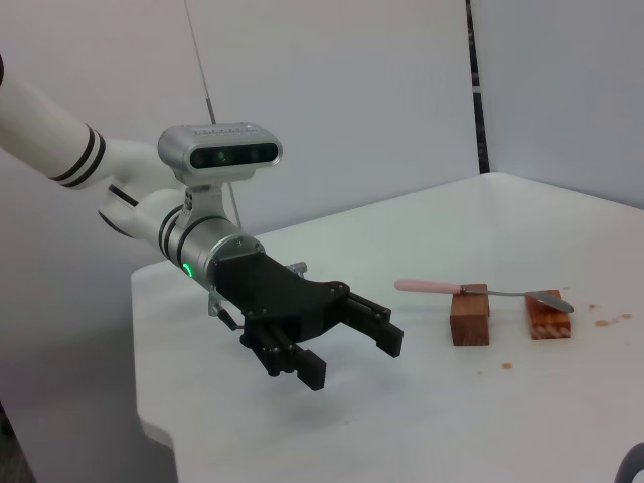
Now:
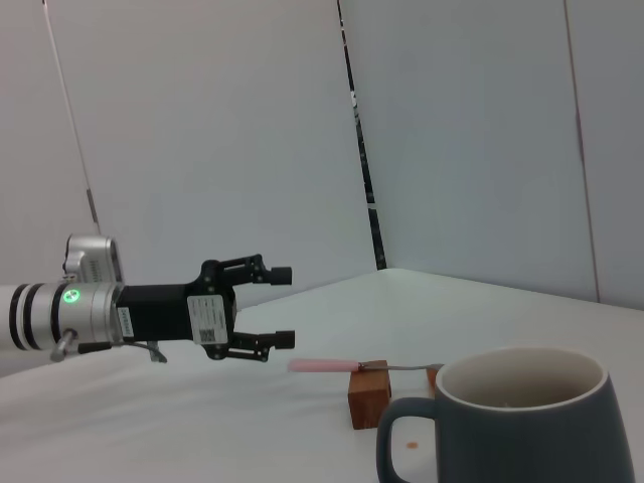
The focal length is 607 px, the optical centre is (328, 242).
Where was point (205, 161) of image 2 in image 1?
[314, 68]
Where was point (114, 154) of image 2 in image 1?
[230, 64]
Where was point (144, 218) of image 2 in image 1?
[258, 126]
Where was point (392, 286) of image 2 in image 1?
[494, 195]
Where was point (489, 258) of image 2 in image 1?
[598, 173]
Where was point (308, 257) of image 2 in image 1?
[411, 163]
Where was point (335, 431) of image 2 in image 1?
[436, 346]
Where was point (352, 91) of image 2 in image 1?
out of view
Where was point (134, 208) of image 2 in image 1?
[248, 116]
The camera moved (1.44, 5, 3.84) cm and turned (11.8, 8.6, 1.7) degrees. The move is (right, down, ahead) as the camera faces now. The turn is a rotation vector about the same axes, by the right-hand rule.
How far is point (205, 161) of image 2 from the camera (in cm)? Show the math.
Match in image 1: (314, 68)
Lens distortion: small
With the camera's turn undone = (314, 68) rotated by (-11.8, -8.6, -1.7) degrees = (220, 198)
Parallax in y = 198 - 161 = 37 px
Pixels from centre = 198 - 242 = -44 px
Depth = (focal length * move down - pixels from centre * move ahead) / parallax = (607 * 5 - (-44) * 3.84) / 37 = (3035 - (-168.96)) / 37 = 3203.96 / 37 = 86.6 cm
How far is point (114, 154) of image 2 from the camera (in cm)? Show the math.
Match in image 1: (230, 64)
Lens distortion: small
With the camera's turn undone = (230, 64) rotated by (-11.8, -8.6, -1.7) degrees = (135, 194)
Parallax in y = 194 - 154 = 40 px
Pixels from centre = 194 - 242 = -48 px
Depth = (focal length * move down - pixels from centre * move ahead) / parallax = (607 * 5 - (-48) * 3.84) / 40 = (3035 - (-184.32)) / 40 = 3219.32 / 40 = 80.5 cm
